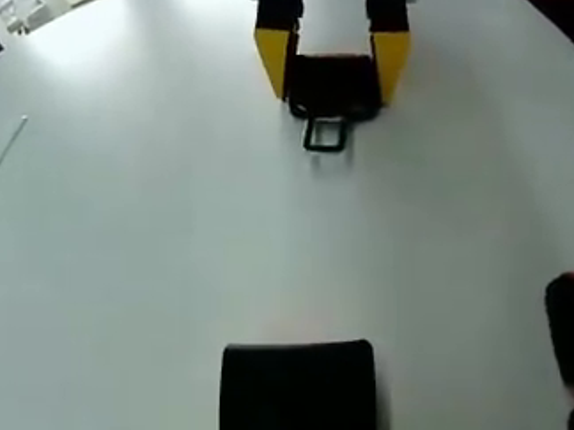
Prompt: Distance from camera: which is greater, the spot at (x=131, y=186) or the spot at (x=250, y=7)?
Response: The spot at (x=250, y=7).

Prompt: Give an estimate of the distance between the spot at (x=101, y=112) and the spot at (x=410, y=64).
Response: Roughly 22.6cm.

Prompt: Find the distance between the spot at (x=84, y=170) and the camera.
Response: Roughly 21.8cm.

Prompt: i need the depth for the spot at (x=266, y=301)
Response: Roughly 14.8cm.

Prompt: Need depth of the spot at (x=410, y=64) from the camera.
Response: Roughly 24.4cm.

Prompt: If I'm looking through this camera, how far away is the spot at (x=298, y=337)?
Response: Roughly 13.7cm.

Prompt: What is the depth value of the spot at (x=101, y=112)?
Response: Roughly 25.7cm.

